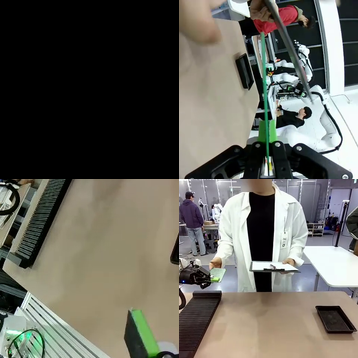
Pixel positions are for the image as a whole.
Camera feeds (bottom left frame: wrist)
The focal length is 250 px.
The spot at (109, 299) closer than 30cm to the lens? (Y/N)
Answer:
N
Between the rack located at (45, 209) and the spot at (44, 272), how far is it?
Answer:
28.1cm
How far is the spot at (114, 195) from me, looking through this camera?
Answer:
65.3cm
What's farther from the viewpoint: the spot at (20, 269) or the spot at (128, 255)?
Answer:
the spot at (20, 269)
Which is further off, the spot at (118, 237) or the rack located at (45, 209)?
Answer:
the rack located at (45, 209)
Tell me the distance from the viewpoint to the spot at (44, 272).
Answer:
80.5cm
